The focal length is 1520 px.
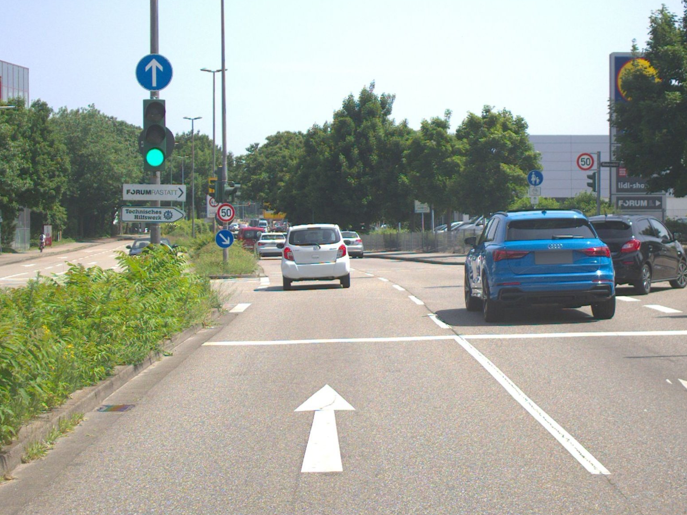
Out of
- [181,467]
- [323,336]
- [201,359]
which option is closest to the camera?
[181,467]

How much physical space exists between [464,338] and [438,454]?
922 cm

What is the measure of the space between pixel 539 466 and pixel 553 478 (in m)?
0.41

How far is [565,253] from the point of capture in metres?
21.1

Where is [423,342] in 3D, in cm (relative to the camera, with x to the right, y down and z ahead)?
(98, 104, 1879)

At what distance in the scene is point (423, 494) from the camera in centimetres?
851

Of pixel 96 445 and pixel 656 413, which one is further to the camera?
pixel 656 413

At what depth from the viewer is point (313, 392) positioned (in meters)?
13.6

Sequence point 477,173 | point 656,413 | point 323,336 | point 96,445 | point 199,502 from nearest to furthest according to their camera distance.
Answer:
point 199,502 → point 96,445 → point 656,413 → point 323,336 → point 477,173

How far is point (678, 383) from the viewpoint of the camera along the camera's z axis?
13822 mm

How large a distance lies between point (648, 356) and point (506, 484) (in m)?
7.97

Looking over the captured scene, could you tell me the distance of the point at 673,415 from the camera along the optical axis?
38.7 ft

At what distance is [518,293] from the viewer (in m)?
21.1

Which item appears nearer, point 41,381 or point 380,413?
point 41,381

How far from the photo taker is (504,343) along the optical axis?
18.2 metres

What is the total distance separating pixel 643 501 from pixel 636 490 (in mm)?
141

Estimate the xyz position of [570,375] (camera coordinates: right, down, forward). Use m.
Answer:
(2.19, 1.13, 14.70)

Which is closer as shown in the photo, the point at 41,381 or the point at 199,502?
the point at 199,502

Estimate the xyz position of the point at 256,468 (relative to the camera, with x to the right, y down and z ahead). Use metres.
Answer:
(-0.54, 1.29, 9.43)

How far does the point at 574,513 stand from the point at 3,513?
299 cm

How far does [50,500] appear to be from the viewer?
8.40 m

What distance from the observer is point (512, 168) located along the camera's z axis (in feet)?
224

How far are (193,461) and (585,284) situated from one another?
12046 mm
